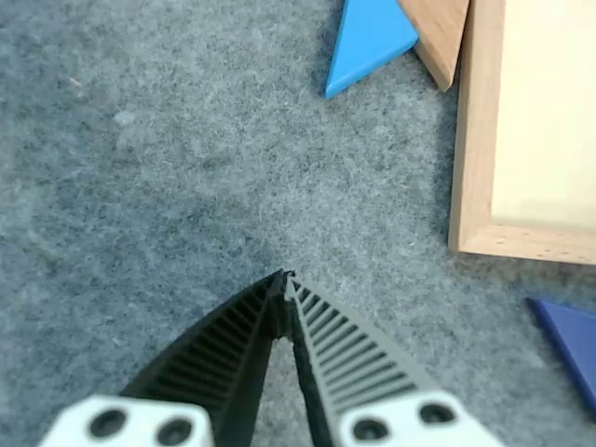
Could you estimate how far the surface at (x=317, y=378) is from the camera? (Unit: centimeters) The depth is 8.3 cm.
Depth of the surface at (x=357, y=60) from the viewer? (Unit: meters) It's roughly 0.130 m from the lens.
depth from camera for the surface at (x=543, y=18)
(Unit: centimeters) Approximately 13.8 cm.
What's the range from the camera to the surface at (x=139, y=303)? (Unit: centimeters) About 13.3 cm.
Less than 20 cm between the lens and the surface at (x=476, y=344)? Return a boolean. true
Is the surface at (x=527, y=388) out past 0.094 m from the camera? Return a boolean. true
